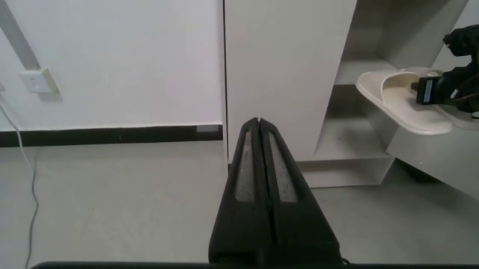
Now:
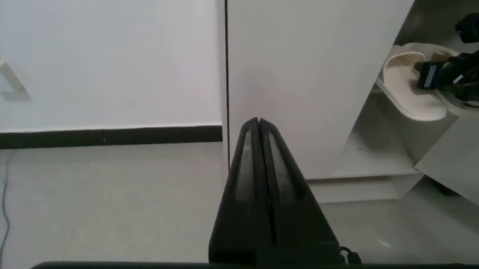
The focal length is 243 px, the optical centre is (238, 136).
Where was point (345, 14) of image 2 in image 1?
[307, 22]
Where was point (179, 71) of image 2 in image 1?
[187, 76]
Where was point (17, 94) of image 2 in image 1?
[53, 95]
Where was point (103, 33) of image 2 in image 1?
[128, 45]
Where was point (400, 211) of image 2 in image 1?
[378, 195]
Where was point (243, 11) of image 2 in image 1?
[237, 20]
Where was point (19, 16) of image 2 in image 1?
[65, 32]
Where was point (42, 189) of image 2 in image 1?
[66, 177]
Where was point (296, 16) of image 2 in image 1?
[273, 23]
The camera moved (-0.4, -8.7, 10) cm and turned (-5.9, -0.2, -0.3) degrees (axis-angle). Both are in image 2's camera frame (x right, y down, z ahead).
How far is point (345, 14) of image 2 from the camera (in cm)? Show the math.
In image 1: (307, 22)
Lens distortion: small
Without the rotation = (307, 22) rotated by (5.9, 0.2, 0.3) degrees = (313, -10)
Parallax in x = 313 - 345 = -32 px
Pixels from centre = 313 - 238 = 75 px
Depth = (focal length * move right - pixels from centre * move ahead) / parallax = (243 * (-0.4) - 75 * 10) / (-32) = (-97.2 - 750) / (-32) = -847.2 / (-32) = 26.5 cm
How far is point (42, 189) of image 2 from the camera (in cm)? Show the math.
In image 1: (66, 177)
Lens distortion: small
Without the rotation = (66, 177) rotated by (5.9, 0.2, 0.3) degrees = (69, 151)
Parallax in y = 151 - 189 = -38 px
Pixels from centre = 151 - 136 = 15 px
Depth = (focal length * move down - pixels from centre * move ahead) / parallax = (243 * (-8.7) - 15 * 10) / (-38) = (-2114.1 - 150) / (-38) = -2264.1 / (-38) = 59.6 cm
